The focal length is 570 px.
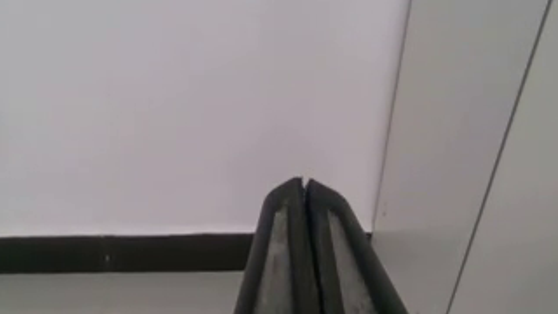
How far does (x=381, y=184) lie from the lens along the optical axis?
852 mm

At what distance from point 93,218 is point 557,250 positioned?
0.62 m

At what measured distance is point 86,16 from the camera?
693 millimetres

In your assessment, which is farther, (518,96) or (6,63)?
(6,63)

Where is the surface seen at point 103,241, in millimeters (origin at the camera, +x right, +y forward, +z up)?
(-271, 843, -130)

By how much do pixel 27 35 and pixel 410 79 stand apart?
1.549ft

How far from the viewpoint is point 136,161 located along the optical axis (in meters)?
0.79

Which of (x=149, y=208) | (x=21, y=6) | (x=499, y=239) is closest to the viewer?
(x=499, y=239)

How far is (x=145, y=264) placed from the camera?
34.32 inches

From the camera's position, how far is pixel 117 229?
846 mm

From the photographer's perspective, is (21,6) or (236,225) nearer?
(21,6)

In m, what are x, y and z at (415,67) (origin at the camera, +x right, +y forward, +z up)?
(0.161, 0.698, 0.105)

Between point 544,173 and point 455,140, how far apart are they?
0.09m

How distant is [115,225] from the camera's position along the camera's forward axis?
844mm

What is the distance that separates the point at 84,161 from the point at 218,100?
0.690 ft

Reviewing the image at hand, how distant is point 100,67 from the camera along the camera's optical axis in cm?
72.5

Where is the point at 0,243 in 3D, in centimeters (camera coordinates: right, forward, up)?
(-42.5, 82.7, -13.1)

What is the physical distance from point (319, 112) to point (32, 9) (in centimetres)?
38.3

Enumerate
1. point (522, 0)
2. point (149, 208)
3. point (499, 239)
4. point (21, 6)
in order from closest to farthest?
point (522, 0) → point (499, 239) → point (21, 6) → point (149, 208)

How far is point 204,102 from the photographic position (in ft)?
2.50

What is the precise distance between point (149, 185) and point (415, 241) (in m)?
0.38

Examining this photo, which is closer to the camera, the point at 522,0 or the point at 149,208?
the point at 522,0

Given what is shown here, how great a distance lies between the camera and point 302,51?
742 millimetres
